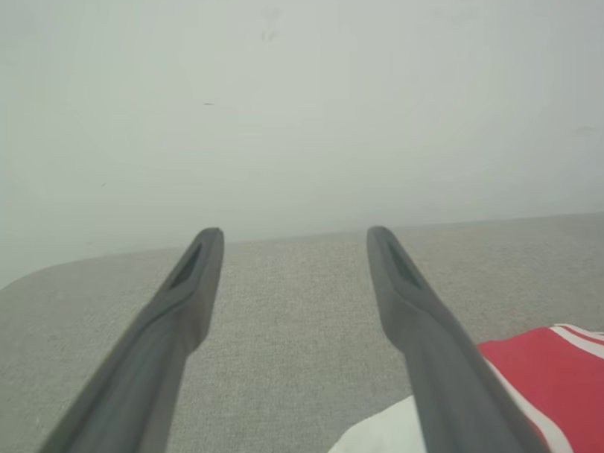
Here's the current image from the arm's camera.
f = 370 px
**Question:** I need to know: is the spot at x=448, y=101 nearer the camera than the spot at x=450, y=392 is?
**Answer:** no

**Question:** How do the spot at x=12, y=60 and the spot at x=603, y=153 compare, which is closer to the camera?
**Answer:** The spot at x=12, y=60 is the nearer one.

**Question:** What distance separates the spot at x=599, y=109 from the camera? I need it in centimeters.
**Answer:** Around 61.1 cm.

